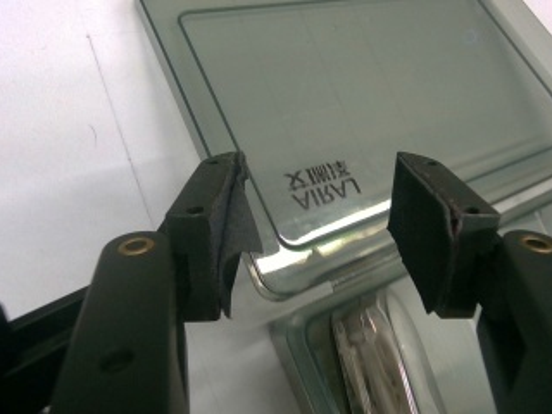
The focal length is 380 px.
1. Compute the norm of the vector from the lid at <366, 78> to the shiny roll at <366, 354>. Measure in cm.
12.9cm
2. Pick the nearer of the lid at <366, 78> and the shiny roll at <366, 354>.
the shiny roll
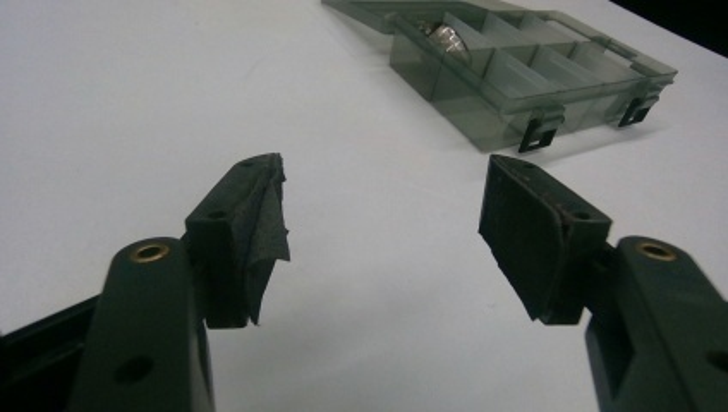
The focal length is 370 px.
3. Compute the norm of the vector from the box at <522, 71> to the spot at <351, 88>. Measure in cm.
12.1cm
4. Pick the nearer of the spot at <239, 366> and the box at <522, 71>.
the spot at <239, 366>
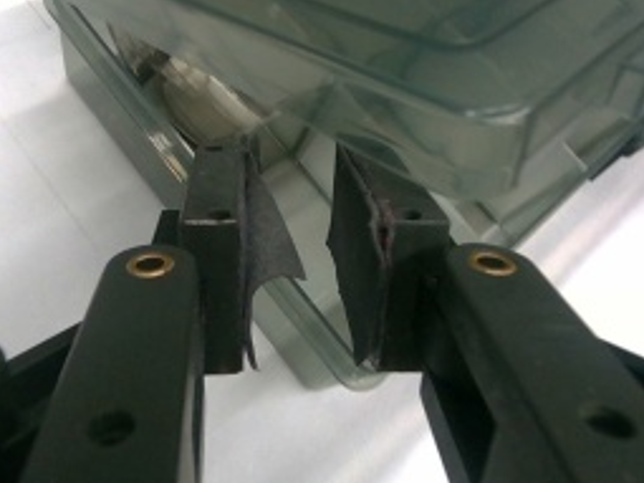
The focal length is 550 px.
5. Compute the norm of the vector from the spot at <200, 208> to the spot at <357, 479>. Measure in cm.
10.2cm
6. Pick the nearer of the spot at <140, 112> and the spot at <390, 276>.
the spot at <390, 276>
